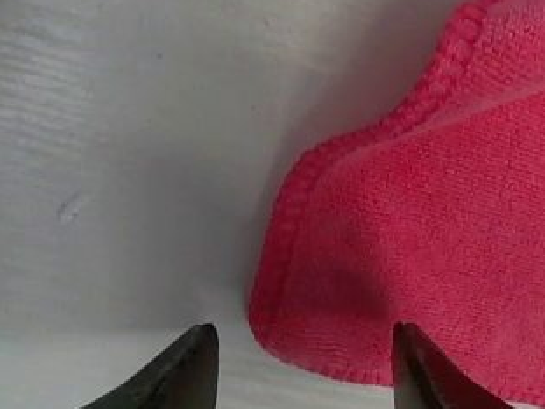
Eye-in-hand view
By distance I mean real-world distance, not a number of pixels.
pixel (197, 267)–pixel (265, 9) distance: 5.7cm.
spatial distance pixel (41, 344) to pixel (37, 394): 1.4cm.
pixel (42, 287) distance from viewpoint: 15.0cm.
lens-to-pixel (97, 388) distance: 16.3cm.
